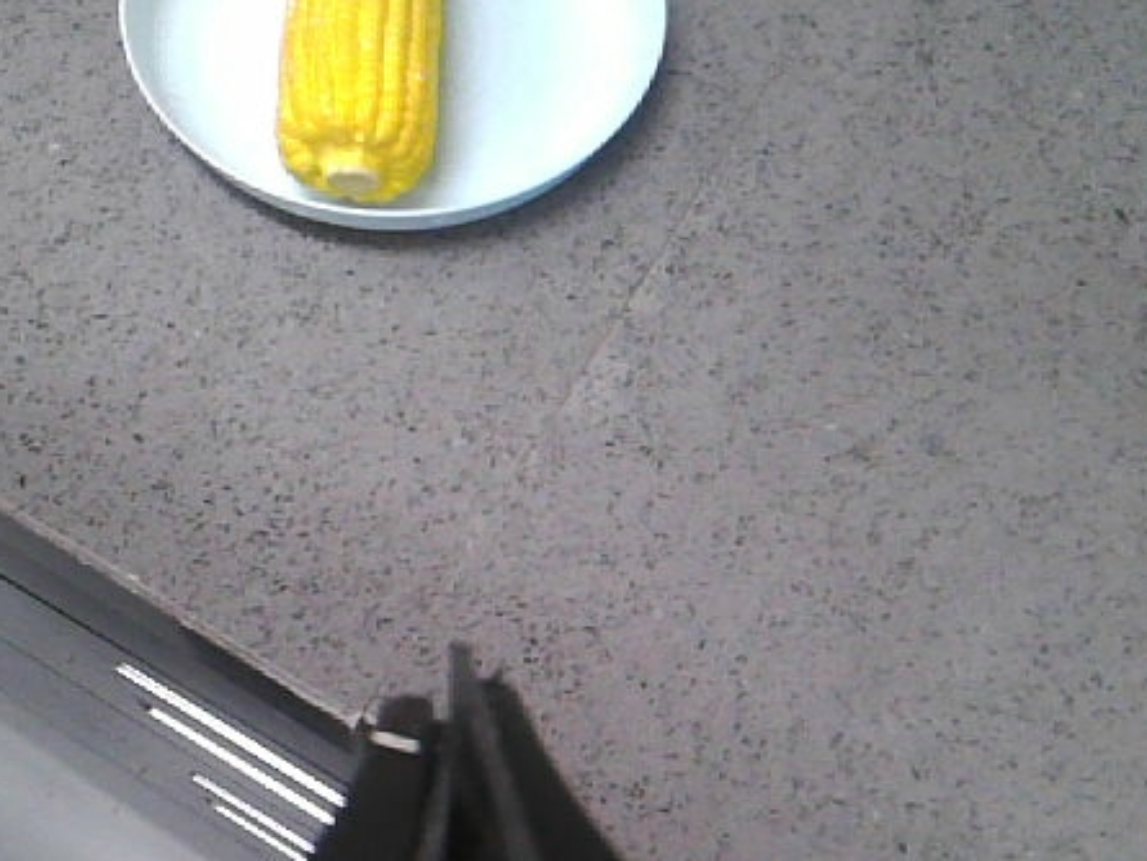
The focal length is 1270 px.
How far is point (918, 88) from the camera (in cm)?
44.4
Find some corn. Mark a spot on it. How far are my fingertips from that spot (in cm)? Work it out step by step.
Where the fingertips would meet: pixel (465, 790), depth ≈ 11.7 cm
Corn: pixel (364, 6), depth ≈ 39.1 cm
Forward = object depth − fingertip depth = 39.1 − 11.7 = 27.4 cm
Right of the fingertips ≈ -2.4 cm
Down from the fingertips ≈ -16.5 cm
Total distance = √(forward² + right² + down²) = √(27.4² + (-2.4)² + (-16.5)²) = 32.1 cm
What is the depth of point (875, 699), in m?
0.345
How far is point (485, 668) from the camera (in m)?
0.347
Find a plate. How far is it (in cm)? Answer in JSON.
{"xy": [552, 47], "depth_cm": 44.6}
